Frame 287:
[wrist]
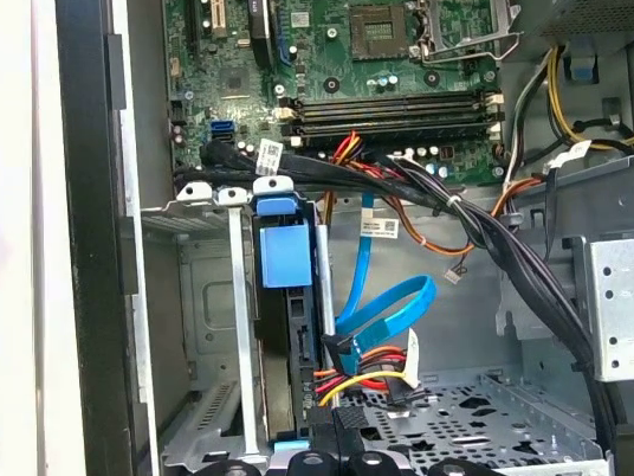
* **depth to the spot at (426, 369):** 14.2 in.
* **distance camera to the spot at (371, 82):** 13.8 in.
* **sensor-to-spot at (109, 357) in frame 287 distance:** 7.2 in.
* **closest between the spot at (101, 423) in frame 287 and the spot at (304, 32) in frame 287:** The spot at (101, 423) in frame 287.
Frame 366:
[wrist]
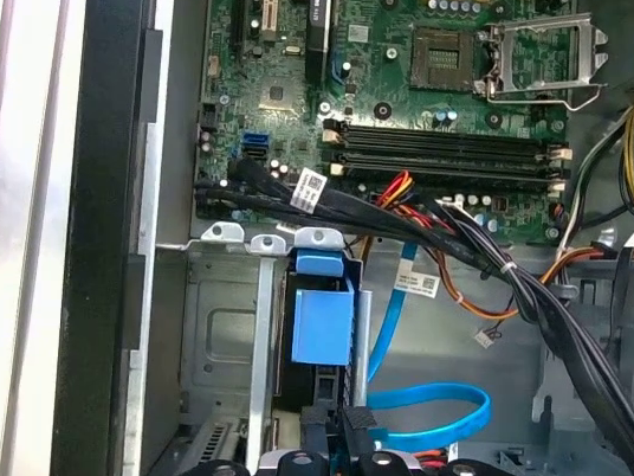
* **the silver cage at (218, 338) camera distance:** 12.5 in.
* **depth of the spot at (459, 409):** 12.8 in.
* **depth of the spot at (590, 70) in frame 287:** 14.4 in.
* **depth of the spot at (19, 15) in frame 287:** 14.3 in.
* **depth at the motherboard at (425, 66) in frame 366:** 12.4 in.
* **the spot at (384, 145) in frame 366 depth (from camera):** 11.9 in.
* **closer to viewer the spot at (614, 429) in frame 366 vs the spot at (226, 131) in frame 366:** The spot at (614, 429) in frame 366.
